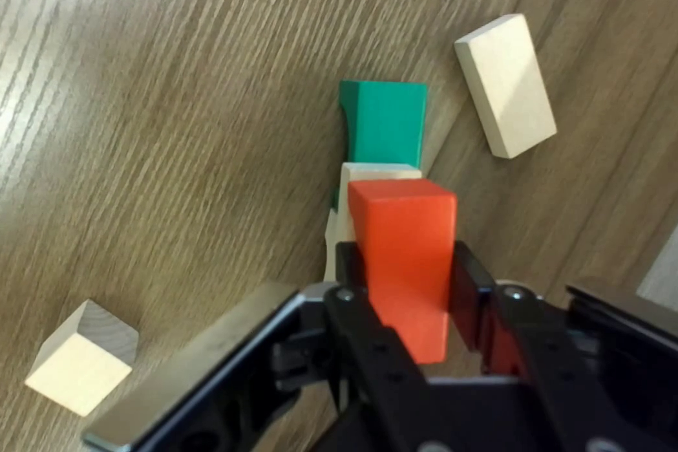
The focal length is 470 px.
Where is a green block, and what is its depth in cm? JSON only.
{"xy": [385, 105], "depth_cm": 19.0}
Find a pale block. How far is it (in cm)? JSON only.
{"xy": [494, 50], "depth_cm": 21.0}
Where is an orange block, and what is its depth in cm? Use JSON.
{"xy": [402, 210], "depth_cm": 15.2}
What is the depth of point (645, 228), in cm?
27.7
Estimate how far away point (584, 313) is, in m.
0.128
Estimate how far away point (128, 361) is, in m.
0.206
